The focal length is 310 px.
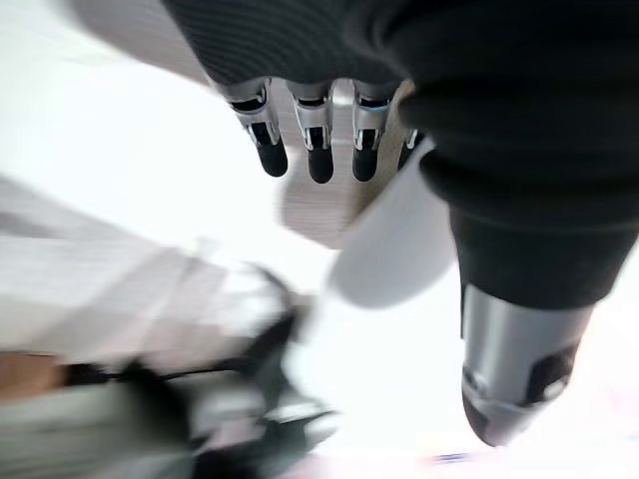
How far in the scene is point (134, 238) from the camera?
0.36m

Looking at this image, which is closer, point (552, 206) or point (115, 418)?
point (552, 206)

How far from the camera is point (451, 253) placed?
0.495 feet

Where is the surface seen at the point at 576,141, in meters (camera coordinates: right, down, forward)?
(0.038, -0.018, 0.048)

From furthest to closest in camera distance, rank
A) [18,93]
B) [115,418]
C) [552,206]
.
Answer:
1. [18,93]
2. [115,418]
3. [552,206]

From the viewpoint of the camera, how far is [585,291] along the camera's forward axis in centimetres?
6.3

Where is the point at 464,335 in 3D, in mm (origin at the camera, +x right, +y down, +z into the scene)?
(38, 21, 85)

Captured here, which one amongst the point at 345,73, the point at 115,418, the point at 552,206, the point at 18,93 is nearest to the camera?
the point at 552,206

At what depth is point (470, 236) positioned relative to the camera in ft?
0.23

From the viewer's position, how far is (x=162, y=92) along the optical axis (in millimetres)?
249

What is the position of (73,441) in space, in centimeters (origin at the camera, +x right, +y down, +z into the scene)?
(-11.4, 8.3, 14.1)

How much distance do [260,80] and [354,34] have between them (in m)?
0.05

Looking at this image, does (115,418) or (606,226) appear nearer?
(606,226)

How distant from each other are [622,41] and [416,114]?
1.23 inches

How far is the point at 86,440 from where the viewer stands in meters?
0.14

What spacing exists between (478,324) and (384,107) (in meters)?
0.11

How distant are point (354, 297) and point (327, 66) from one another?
12.0 centimetres

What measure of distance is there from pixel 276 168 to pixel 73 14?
18.1 cm

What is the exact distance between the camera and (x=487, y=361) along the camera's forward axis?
81 mm

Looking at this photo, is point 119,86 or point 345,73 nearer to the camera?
point 345,73

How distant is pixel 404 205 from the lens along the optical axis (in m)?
0.16

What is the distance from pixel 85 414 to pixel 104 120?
0.23 meters

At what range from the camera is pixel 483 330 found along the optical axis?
0.255ft
